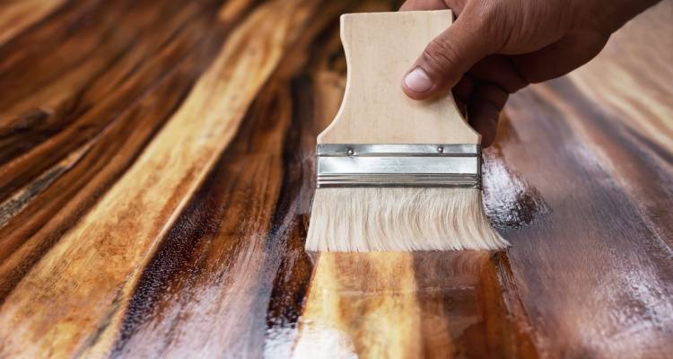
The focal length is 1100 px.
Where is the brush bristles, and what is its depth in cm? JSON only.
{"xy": [399, 220], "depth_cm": 57.8}
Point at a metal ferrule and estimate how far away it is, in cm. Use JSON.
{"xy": [398, 165], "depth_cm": 59.0}
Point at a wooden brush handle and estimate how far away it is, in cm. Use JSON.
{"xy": [382, 83], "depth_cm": 60.7}
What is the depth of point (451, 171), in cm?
58.9
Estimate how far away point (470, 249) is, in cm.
56.2
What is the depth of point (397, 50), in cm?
61.2
